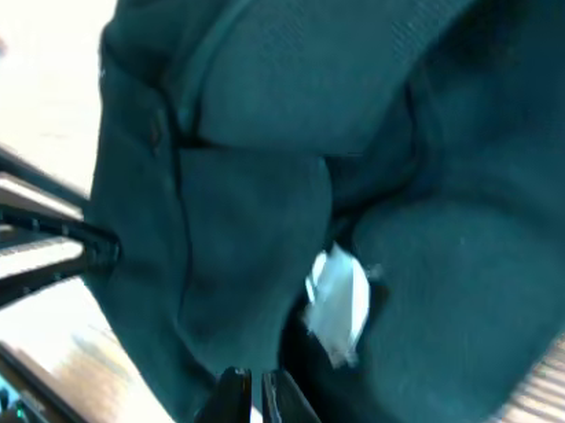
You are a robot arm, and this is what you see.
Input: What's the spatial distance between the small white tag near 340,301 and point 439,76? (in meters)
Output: About 0.10 meters.
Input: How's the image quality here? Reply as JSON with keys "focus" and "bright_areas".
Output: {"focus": "soft", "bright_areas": "washed out"}
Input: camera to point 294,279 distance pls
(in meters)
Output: Point 294,279 sits about 0.19 meters away.
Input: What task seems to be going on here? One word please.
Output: Folding
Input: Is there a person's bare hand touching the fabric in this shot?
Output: No, there's no bare hand in view.
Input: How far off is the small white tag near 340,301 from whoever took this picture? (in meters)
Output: The camera is 0.19 meters from the small white tag near 340,301.
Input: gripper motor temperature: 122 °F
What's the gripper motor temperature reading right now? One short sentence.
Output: The gripper motor is reading 122 °F.
